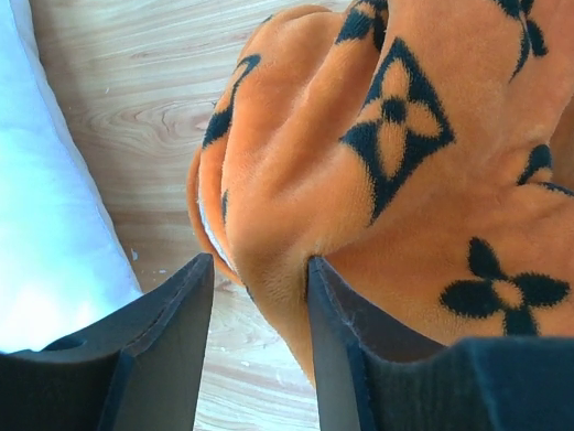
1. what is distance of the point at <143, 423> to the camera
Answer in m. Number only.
0.073
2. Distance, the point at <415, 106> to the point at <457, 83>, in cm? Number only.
2.2
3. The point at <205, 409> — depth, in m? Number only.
0.397
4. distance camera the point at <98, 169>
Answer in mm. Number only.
479
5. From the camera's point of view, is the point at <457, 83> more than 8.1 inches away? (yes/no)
No.
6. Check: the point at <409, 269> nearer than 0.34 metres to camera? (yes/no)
Yes.
